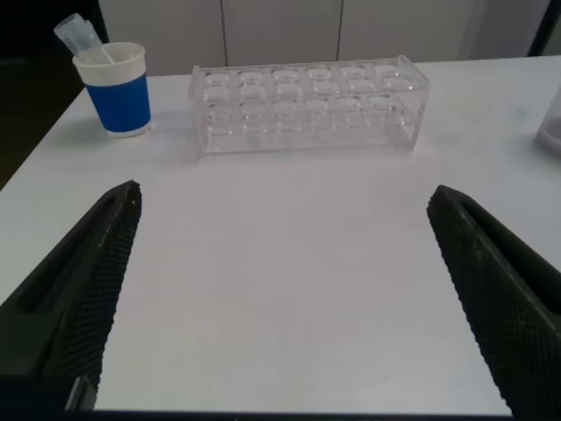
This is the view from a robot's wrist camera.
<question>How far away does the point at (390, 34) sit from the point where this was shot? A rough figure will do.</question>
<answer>about 121 centimetres</answer>
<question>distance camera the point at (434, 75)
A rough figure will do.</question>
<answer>about 57 centimetres</answer>
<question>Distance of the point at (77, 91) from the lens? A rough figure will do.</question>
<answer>about 235 centimetres</answer>
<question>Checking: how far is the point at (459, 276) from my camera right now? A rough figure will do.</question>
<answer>about 11 centimetres</answer>
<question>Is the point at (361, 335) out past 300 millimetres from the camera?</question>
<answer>no</answer>
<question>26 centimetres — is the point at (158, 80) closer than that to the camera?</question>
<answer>no</answer>
